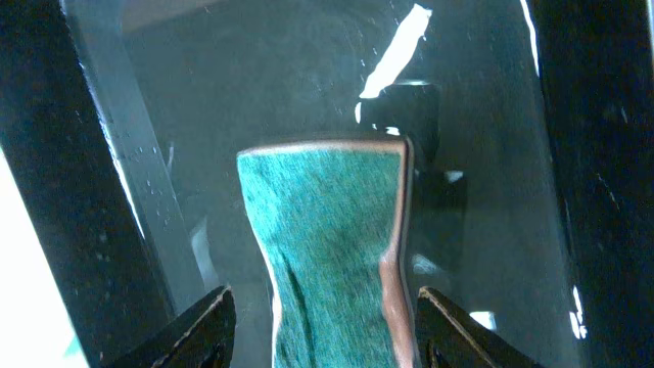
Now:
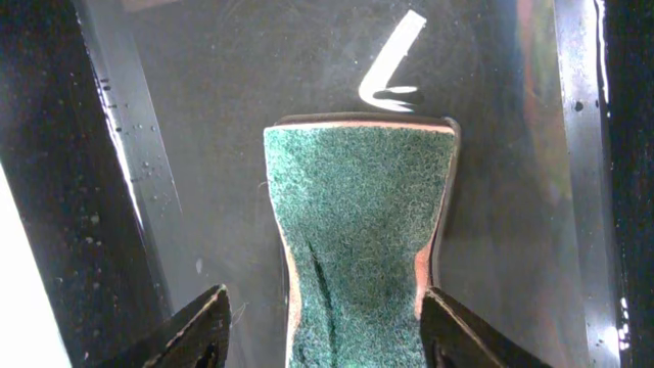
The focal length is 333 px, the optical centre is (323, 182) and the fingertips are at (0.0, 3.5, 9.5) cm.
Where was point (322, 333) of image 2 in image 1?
[299, 333]
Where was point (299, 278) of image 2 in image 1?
[278, 285]
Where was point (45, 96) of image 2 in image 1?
[55, 134]
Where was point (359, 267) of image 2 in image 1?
[323, 274]
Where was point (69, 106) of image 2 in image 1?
[77, 142]
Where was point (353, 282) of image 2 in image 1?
[320, 288]
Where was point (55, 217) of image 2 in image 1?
[69, 238]
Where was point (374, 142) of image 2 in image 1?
[329, 165]
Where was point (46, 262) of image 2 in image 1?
[63, 278]
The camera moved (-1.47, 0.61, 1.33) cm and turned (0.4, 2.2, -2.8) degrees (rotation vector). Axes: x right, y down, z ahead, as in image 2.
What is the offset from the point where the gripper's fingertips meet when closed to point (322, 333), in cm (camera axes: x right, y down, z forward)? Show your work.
Match in image 1: (299, 333)
Lens distortion: small
Without the rotation = (299, 333) rotated by (-0.4, -2.2, 2.8) degrees = (279, 335)
Parallax in x = 279 - 322 = -43 px
Pixels from centre = 279 - 323 = -44 px
Depth = (focal length * move right - pixels from centre * move ahead) / parallax = (333 * (-1.47) - (-44) * 1.33) / (-43) = (-489.51 - (-58.52)) / (-43) = -430.99 / (-43) = 10.0 cm
Right of the camera = (x - centre x) * depth / focal length = (322 - 323) * 10.0 / 333 = 0.0 cm
Down from the camera = (y - centre y) * depth / focal length = (333 - 182) * 10.0 / 333 = 4.5 cm
Offset = (right, down, depth) - fingertips = (0.0, 4.5, 10.0) - (0.0, 3.5, 9.5) = (0.0, 1.0, 0.5) cm
Is that point where the fingertips would close? maybe
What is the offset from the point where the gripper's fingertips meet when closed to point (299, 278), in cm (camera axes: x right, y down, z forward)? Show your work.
Match in image 1: (278, 285)
Lens distortion: small
Without the rotation = (278, 285) rotated by (-0.4, -2.2, 2.8) degrees = (260, 286)
Parallax in x = 260 - 299 = -39 px
Pixels from centre = 260 - 323 = -63 px
Depth = (focal length * move right - pixels from centre * move ahead) / parallax = (333 * (-1.47) - (-63) * 1.33) / (-39) = (-489.51 - (-83.79)) / (-39) = -405.72 / (-39) = 10.4 cm
Right of the camera = (x - centre x) * depth / focal length = (299 - 323) * 10.4 / 333 = -0.7 cm
Down from the camera = (y - centre y) * depth / focal length = (278 - 182) * 10.4 / 333 = 3.0 cm
Offset = (right, down, depth) - fingertips = (-0.7, 3.0, 10.4) - (0.0, 3.5, 9.5) = (-0.7, -0.5, 0.9) cm
Is that point where the fingertips would close? maybe
